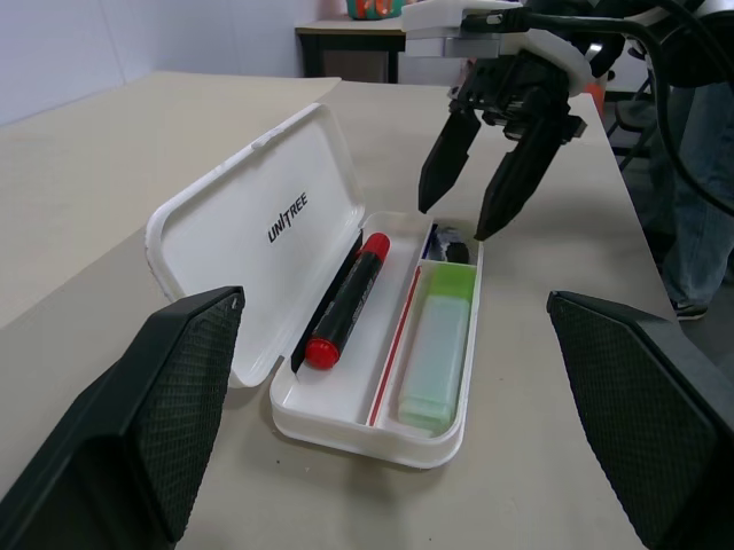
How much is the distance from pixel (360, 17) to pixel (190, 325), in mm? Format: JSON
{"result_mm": 1410}

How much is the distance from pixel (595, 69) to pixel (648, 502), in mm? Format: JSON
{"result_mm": 239}

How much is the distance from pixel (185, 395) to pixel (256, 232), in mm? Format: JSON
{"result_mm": 148}

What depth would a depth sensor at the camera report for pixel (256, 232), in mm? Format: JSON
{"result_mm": 211}

